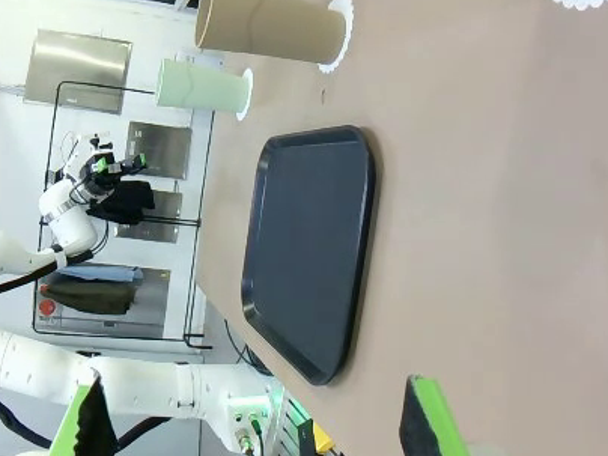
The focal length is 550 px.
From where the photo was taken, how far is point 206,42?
564 millimetres

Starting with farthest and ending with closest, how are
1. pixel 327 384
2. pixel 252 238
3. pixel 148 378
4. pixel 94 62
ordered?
1. pixel 94 62
2. pixel 148 378
3. pixel 252 238
4. pixel 327 384

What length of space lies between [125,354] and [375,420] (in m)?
4.108

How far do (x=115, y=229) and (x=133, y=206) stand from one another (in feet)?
1.093

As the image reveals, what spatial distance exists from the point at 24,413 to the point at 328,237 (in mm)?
4165

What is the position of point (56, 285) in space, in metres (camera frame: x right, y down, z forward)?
(-1.850, 0.427, 3.792)

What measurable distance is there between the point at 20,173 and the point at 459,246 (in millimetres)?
4117

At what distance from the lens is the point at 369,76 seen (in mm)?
534

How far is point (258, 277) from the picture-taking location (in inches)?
30.49

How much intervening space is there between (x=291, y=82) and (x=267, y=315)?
1.057ft

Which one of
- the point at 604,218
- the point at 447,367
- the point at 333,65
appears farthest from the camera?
the point at 333,65

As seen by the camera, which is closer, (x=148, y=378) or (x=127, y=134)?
(x=148, y=378)

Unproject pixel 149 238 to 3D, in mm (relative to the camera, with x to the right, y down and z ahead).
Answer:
(-1218, 81, 4207)

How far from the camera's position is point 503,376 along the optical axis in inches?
12.63

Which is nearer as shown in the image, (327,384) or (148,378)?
(327,384)

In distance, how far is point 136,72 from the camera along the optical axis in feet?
13.315

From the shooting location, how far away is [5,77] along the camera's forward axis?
12.065ft

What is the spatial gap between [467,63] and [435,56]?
45 mm

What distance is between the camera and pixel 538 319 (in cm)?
30.2

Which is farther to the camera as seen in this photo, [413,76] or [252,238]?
[252,238]

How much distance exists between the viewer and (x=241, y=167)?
3.057ft

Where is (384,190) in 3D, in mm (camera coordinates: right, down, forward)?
(72, -34, 484)

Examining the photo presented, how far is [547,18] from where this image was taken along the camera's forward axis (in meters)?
0.309
